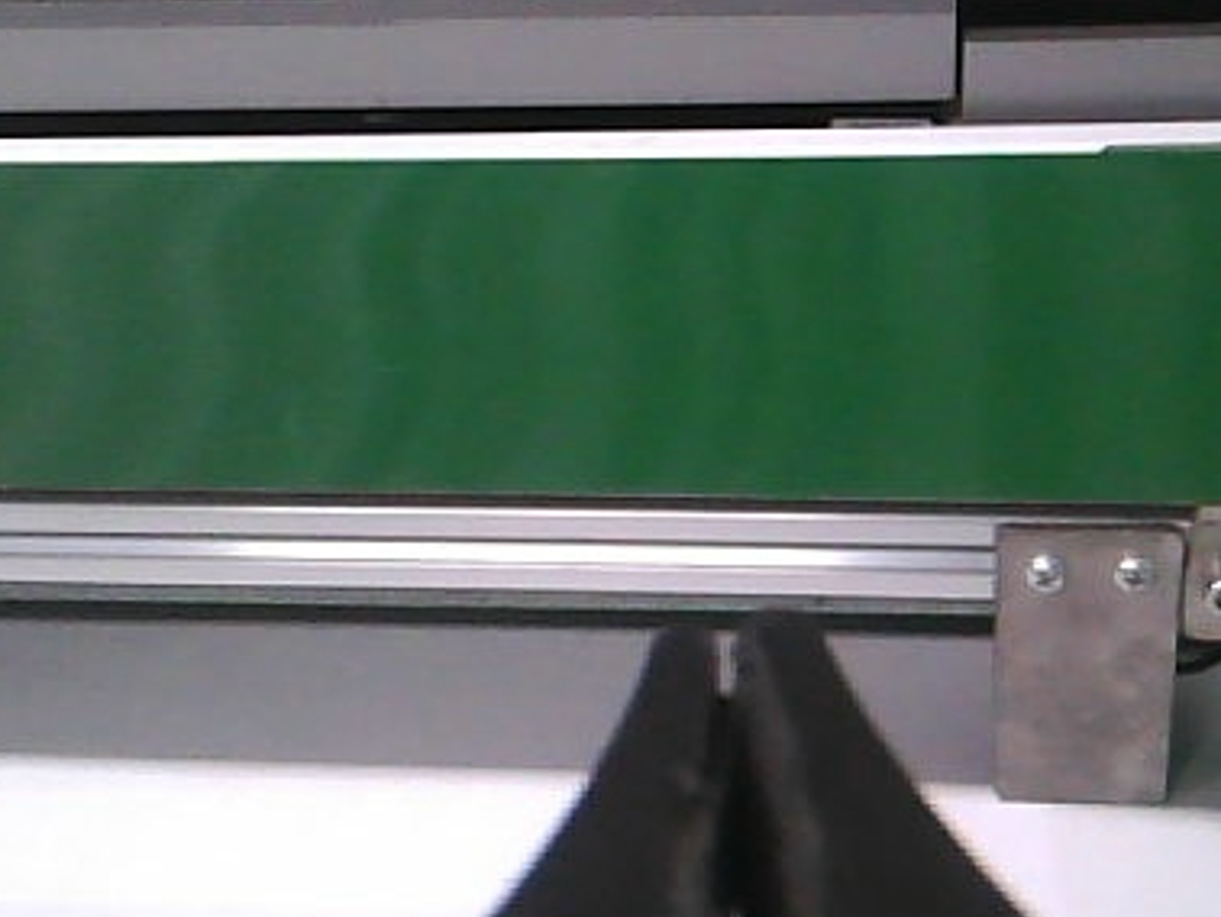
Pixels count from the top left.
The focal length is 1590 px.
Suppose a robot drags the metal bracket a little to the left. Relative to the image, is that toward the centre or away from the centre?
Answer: toward the centre
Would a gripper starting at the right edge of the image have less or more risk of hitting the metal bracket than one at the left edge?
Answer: more
